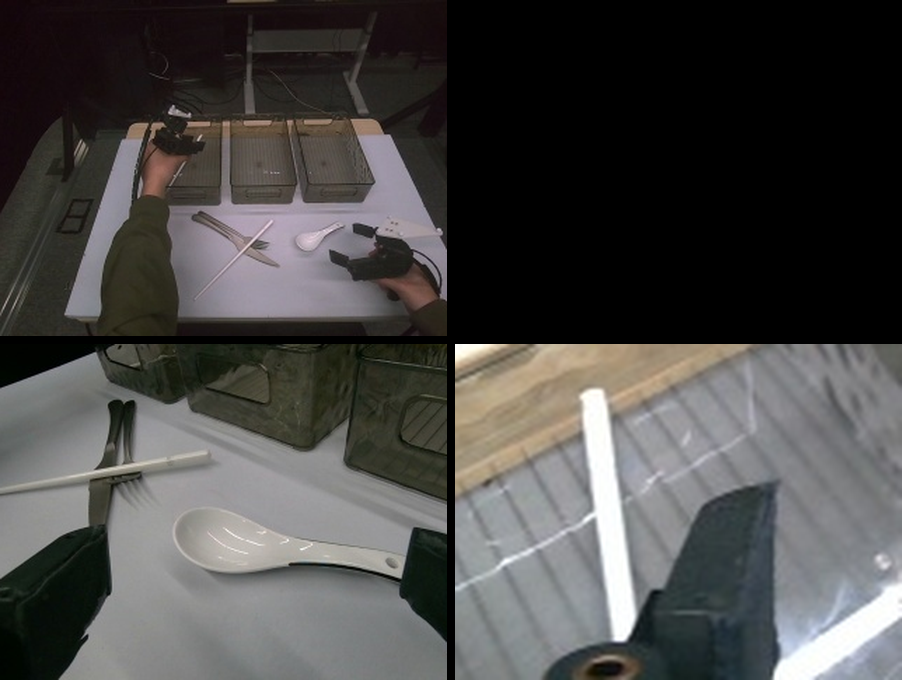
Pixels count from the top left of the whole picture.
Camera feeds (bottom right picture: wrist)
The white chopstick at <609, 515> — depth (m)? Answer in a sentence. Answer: Along the camera's viewing axis, the white chopstick at <609, 515> is 0.232 metres out.
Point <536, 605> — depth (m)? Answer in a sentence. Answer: Along the camera's viewing axis, point <536, 605> is 0.228 metres out.
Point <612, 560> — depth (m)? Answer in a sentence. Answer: Along the camera's viewing axis, point <612, 560> is 0.224 metres out.
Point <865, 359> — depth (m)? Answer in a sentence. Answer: Along the camera's viewing axis, point <865, 359> is 0.203 metres out.
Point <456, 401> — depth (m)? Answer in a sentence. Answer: Along the camera's viewing axis, point <456, 401> is 0.236 metres out.
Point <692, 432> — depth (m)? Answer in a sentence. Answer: Along the camera's viewing axis, point <692, 432> is 0.246 metres out.
